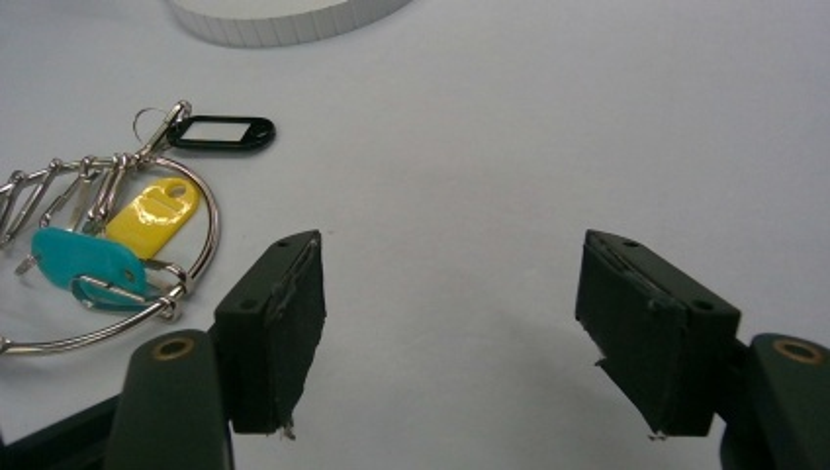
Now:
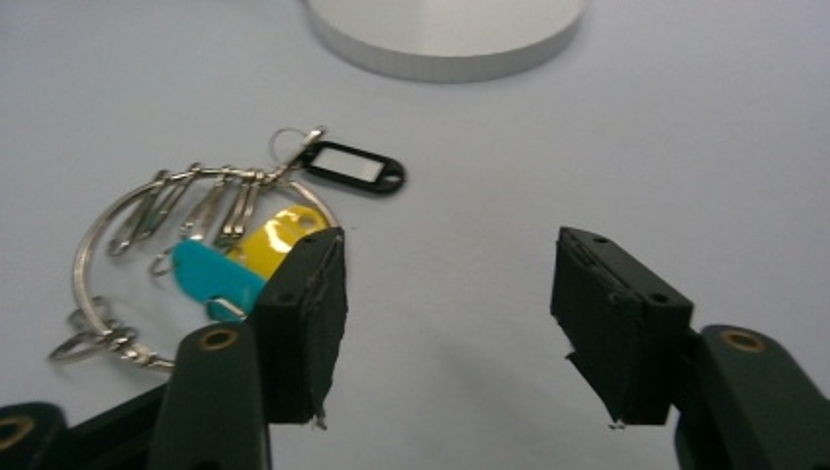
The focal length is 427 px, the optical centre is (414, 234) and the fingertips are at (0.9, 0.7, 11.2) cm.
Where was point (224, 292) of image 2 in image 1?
[90, 270]
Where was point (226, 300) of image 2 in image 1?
[91, 276]
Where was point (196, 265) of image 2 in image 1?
[58, 249]
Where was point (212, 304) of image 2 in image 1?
[78, 282]
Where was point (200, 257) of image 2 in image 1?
[62, 241]
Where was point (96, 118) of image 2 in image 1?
out of view
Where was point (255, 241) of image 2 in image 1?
[122, 219]
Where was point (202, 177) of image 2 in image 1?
[62, 172]
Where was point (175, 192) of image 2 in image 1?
[34, 192]
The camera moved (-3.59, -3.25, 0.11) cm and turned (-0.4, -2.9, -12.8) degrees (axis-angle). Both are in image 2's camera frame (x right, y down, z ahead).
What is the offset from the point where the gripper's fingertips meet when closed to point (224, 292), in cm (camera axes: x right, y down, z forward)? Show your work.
Same point in image 1: (90, 270)
Lens distortion: small
Corrected for the turn = (90, 270) rotated by (0.4, 2.9, 12.8) degrees = (123, 198)
Disparity in x = 123 - 224 = -101 px
Pixels from centre = 123 - 414 = -291 px
Depth = (focal length * move right - pixels from centre * move ahead) / disparity = (427 * (-3.59) - (-291) * 0.11) / (-101) = (-1532.93 - (-32.01)) / (-101) = -1500.92 / (-101) = 14.9 cm
Right of the camera = (x - centre x) * depth / focal length = (224 - 414) * 14.9 / 427 = -6.6 cm
Down from the camera = (y - centre y) * depth / focal length = (292 - 234) * 14.9 / 427 = 2.0 cm
From the fingertips = (right, down, depth) - fingertips = (-6.6, 2.0, 14.9) - (0.9, 0.7, 11.2) = (-7.5, 1.3, 3.7) cm
Is that point where the fingertips would close? no
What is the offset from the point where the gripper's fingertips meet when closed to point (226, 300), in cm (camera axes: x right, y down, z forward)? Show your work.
Same point in image 1: (91, 276)
Lens distortion: small
Corrected for the turn = (91, 276) rotated by (0.4, 2.9, 12.8) degrees = (123, 204)
Disparity in x = 123 - 226 = -103 px
Pixels from centre = 123 - 414 = -291 px
Depth = (focal length * move right - pixels from centre * move ahead) / disparity = (427 * (-3.59) - (-291) * 0.11) / (-103) = (-1532.93 - (-32.01)) / (-103) = -1500.92 / (-103) = 14.6 cm
Right of the camera = (x - centre x) * depth / focal length = (226 - 414) * 14.6 / 427 = -6.4 cm
Down from the camera = (y - centre y) * depth / focal length = (300 - 234) * 14.6 / 427 = 2.3 cm
From the fingertips = (right, down, depth) - fingertips = (-6.4, 2.3, 14.6) - (0.9, 0.7, 11.2) = (-7.3, 1.6, 3.4) cm
Is that point where the fingertips would close? no
